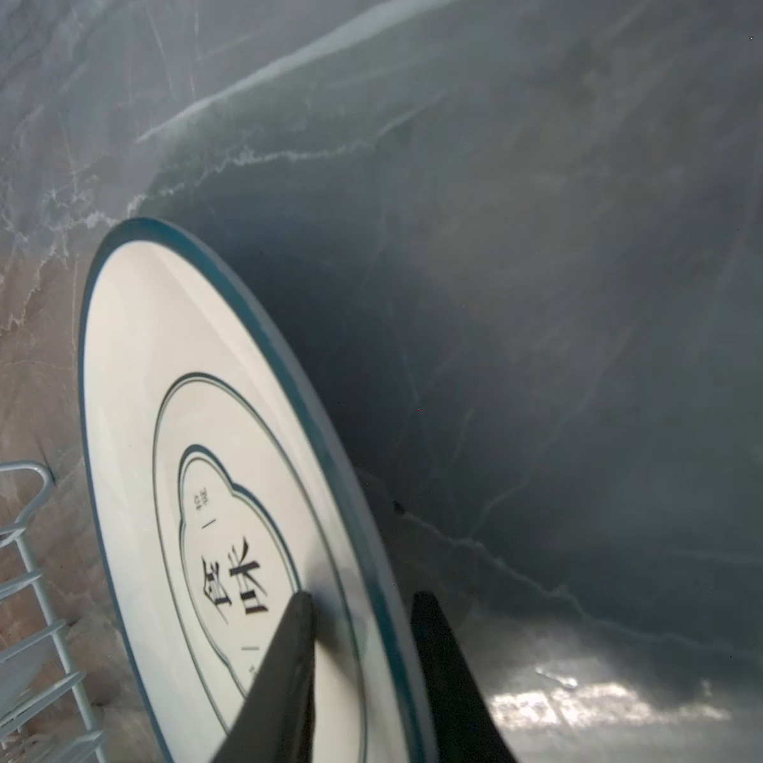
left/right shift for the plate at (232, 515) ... left 4.2 cm
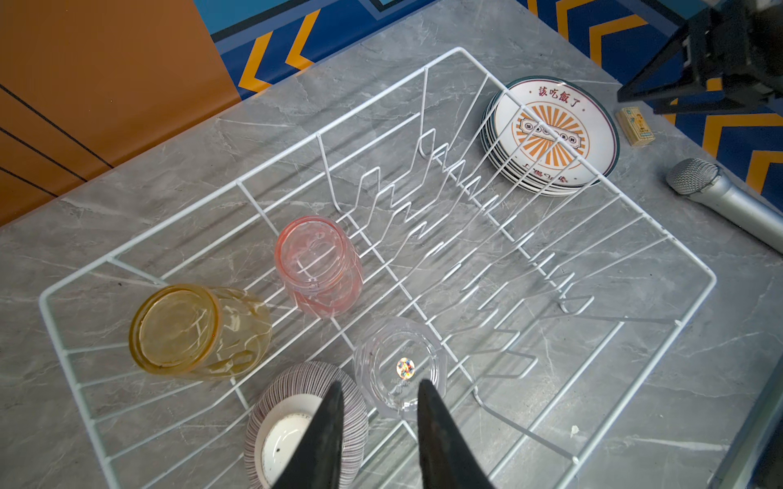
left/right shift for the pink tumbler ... left 5.1 cm
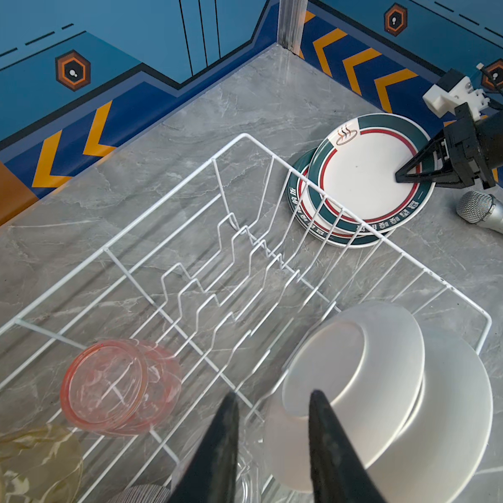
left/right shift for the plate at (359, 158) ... right 13.7 cm
